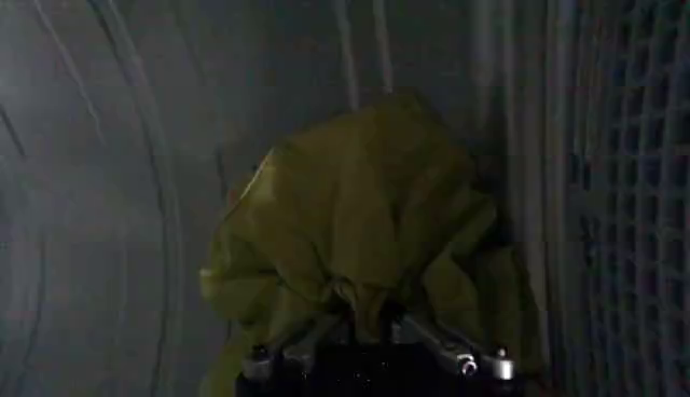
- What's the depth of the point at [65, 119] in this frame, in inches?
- Around 9 in
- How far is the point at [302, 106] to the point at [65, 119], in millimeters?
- Around 164 mm
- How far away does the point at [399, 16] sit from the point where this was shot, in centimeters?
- Around 19 cm
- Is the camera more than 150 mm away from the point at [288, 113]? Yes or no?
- Yes
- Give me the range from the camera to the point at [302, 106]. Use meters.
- Around 0.20 m
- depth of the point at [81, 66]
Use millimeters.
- Around 222 mm
